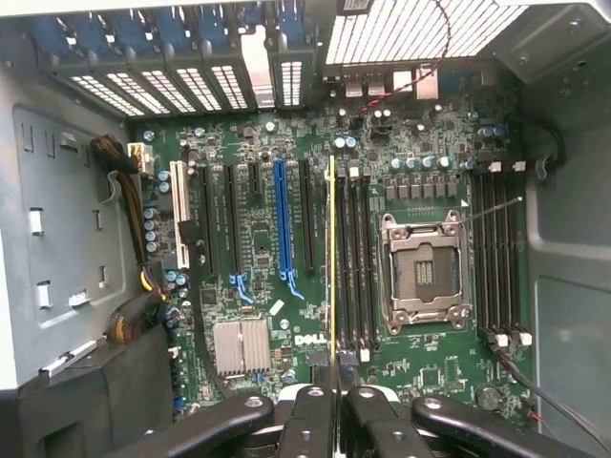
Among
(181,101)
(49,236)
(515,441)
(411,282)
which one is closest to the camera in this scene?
(515,441)

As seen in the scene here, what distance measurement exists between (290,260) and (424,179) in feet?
0.427

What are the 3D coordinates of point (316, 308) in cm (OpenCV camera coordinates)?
(1.0, 6.3, 31.7)

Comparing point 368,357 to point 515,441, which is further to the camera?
point 368,357

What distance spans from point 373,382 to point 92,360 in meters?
0.217

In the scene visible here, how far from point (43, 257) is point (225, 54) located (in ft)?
0.472

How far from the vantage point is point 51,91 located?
0.687 ft

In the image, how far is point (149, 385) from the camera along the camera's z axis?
25.3 centimetres

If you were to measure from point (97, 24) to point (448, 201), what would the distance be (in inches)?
10.67

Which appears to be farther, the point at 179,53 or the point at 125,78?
the point at 125,78

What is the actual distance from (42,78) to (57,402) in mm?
170

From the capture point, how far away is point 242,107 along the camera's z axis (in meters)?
0.295

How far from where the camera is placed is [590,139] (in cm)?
25.2

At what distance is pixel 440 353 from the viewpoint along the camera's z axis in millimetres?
322

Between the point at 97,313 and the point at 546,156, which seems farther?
the point at 546,156

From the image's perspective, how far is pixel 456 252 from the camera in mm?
316

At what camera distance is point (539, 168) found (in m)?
0.299

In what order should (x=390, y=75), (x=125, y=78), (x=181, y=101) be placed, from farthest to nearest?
(x=390, y=75), (x=181, y=101), (x=125, y=78)

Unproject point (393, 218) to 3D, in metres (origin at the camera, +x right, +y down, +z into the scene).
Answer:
(0.075, -0.013, 0.315)

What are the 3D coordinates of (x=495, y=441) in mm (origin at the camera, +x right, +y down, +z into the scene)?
(44, 48, 86)

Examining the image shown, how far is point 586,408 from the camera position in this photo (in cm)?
26.9

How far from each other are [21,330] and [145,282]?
106 mm

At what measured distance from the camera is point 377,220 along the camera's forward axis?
0.315 m
